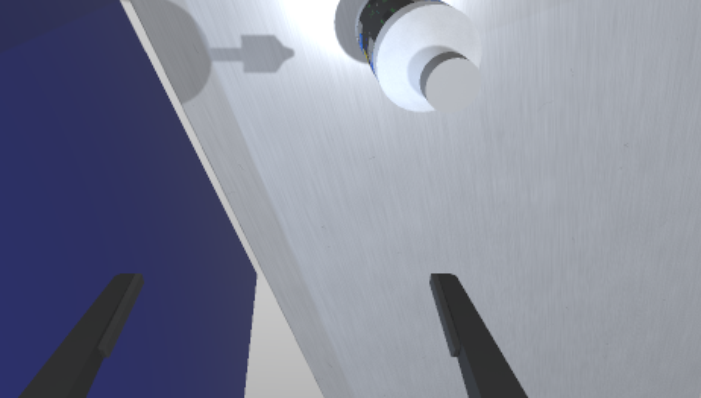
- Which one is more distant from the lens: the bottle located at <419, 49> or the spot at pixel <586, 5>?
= spot at pixel <586, 5>
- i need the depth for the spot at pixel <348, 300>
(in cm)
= 54.2
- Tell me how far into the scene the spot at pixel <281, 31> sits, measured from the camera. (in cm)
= 36.6
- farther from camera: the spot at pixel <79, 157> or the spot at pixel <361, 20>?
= spot at pixel <79, 157>
